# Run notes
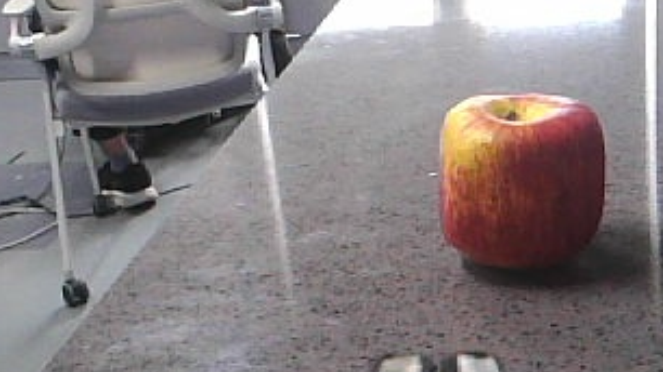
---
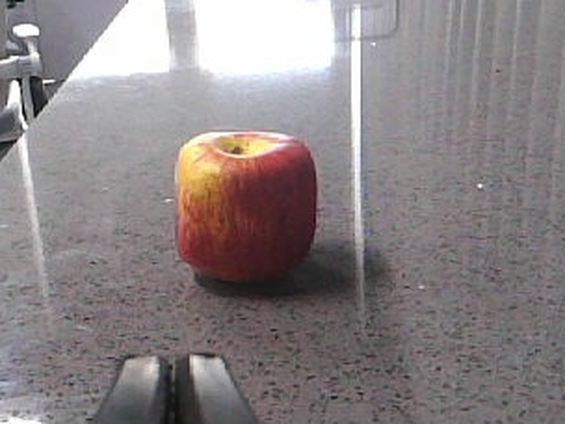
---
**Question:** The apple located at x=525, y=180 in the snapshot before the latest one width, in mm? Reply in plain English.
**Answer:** The apple located at x=525, y=180 in the snapshot before the latest one has a width of 63 millimeters.

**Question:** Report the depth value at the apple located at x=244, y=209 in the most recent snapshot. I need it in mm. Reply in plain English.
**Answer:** From where the picture was taken, the apple located at x=244, y=209 in the most recent snapshot is about 400 millimeters away.

